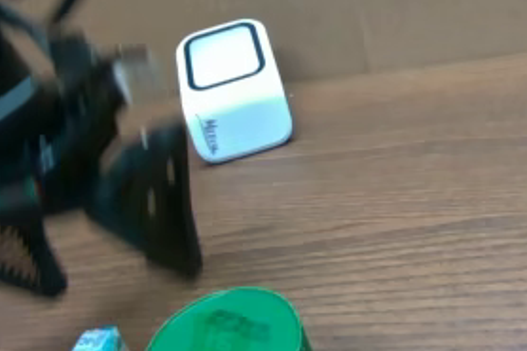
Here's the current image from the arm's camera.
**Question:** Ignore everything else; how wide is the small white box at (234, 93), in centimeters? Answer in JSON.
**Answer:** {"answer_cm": 8.8}

